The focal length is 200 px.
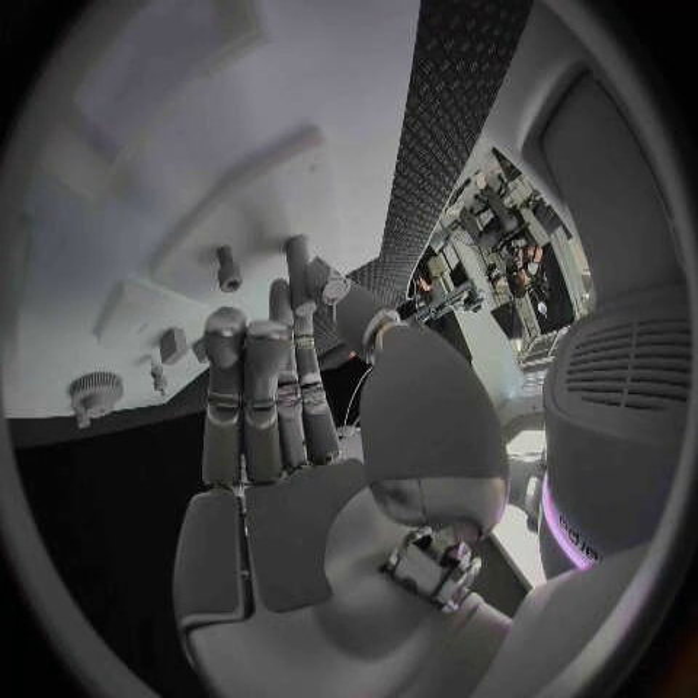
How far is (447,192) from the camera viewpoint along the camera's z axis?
174 millimetres

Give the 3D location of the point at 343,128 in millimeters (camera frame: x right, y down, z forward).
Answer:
(0, -88, 74)

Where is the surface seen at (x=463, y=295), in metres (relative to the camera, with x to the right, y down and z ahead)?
(0.803, -0.281, 1.154)

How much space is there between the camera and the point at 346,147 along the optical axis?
0.277 ft

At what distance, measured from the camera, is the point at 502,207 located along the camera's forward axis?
1.508 meters

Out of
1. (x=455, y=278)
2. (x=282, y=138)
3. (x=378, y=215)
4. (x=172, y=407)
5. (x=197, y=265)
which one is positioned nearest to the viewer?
(x=282, y=138)

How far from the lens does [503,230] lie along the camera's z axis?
5.252 ft

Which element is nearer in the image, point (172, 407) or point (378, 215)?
point (378, 215)

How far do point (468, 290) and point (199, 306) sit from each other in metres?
1.381

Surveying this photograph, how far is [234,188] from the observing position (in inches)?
2.83

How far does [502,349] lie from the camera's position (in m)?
2.501

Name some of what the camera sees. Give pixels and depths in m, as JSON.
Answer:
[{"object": "peg", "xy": [227, 265], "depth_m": 0.092}]

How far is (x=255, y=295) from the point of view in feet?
0.517

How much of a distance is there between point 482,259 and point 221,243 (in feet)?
10.815

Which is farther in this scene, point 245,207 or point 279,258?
point 279,258

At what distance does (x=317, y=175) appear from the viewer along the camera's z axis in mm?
91

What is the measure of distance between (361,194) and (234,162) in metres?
0.088

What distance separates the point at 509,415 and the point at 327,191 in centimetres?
383.7
